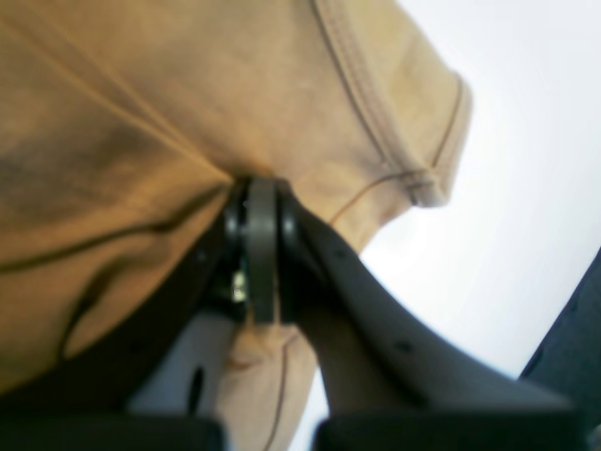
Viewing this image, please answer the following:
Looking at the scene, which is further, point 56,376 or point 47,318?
point 47,318

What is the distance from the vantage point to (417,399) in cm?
4.9

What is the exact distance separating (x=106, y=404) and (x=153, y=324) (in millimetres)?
16

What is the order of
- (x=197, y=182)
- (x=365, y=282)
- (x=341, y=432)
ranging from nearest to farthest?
(x=341, y=432) < (x=365, y=282) < (x=197, y=182)

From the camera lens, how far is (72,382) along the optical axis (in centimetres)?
4.7

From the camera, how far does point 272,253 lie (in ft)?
0.30

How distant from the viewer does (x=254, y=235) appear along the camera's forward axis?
0.09 metres

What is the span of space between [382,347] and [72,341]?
0.302 feet

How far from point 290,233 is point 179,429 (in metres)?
0.06

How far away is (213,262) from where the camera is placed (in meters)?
0.07

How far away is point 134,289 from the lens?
4.01 inches

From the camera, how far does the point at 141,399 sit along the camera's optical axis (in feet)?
0.15

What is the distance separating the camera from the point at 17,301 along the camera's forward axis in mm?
92

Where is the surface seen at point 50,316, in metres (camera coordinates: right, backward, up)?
(-0.075, -0.095, -0.027)

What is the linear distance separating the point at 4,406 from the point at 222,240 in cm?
5.0

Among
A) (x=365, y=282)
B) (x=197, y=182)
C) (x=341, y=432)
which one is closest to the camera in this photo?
(x=341, y=432)

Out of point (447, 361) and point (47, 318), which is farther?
point (47, 318)

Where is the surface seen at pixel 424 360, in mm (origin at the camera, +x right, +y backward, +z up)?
(19, -55, -21)

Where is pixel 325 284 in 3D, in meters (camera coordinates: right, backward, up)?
(0.005, -0.074, -0.012)

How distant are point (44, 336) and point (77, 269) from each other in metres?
0.02

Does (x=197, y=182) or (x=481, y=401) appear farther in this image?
(x=197, y=182)

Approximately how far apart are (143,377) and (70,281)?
2.57 inches

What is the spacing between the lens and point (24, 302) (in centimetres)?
9.3
